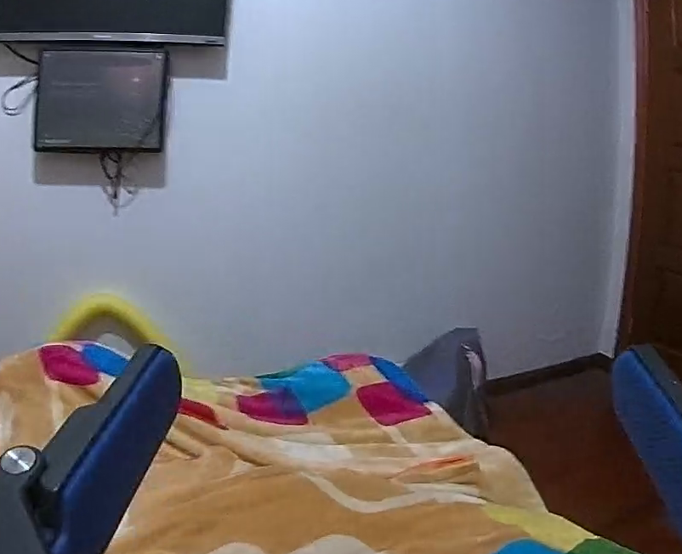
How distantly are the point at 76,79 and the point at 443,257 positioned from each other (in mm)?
1338

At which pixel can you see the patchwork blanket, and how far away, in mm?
(310, 504), 543 mm

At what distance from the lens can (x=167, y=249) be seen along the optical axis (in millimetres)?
1514

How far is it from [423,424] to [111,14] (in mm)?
1300

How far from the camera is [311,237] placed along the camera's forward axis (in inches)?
65.13

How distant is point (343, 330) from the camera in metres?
1.764

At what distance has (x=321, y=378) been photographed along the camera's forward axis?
3.221 ft

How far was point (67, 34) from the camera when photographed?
3.941ft

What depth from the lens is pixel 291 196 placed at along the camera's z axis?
160.4cm

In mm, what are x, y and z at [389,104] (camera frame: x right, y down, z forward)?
(153, -560, 1641)

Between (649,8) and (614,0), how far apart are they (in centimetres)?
19.5

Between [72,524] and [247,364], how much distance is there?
1639mm

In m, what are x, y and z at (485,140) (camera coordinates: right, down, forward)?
(0.519, -0.488, 1.794)

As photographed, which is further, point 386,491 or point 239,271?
point 239,271

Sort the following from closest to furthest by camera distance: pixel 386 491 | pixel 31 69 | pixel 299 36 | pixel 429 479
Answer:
pixel 386 491 < pixel 429 479 < pixel 31 69 < pixel 299 36

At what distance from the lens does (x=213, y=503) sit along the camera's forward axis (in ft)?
1.710

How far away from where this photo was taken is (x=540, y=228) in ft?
6.468

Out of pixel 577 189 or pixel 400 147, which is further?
pixel 577 189
